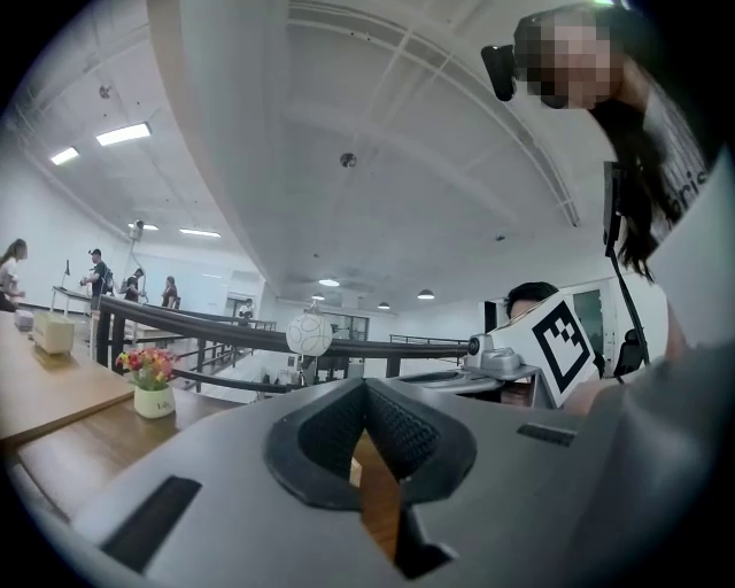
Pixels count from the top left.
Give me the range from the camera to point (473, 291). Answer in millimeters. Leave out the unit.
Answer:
5123
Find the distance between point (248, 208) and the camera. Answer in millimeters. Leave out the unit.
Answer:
1941
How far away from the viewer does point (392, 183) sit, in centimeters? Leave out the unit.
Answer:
253.2
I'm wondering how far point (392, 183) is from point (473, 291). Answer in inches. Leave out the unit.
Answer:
172.9
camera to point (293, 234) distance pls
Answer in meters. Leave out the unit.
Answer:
3.737
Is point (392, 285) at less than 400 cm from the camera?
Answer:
No.
